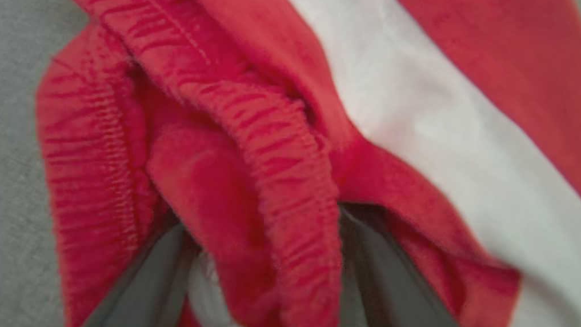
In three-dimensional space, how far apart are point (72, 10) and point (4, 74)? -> Straight line: 3.0 cm.
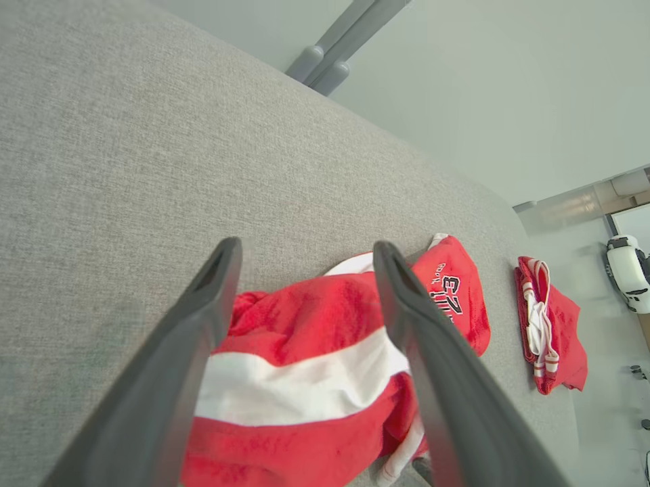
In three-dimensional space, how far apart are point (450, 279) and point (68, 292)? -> Straight line: 29.0 cm.
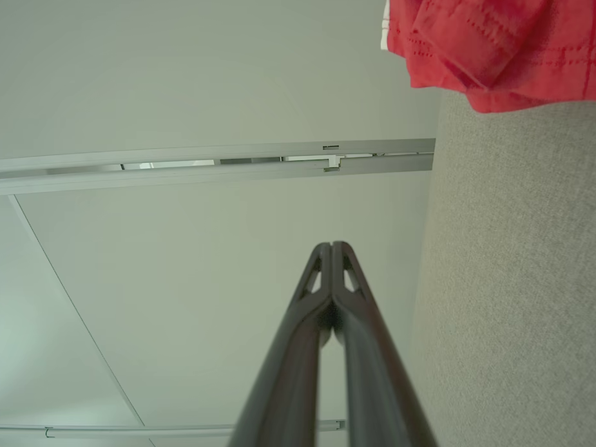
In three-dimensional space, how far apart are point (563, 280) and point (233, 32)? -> Straight line: 57.6 cm.
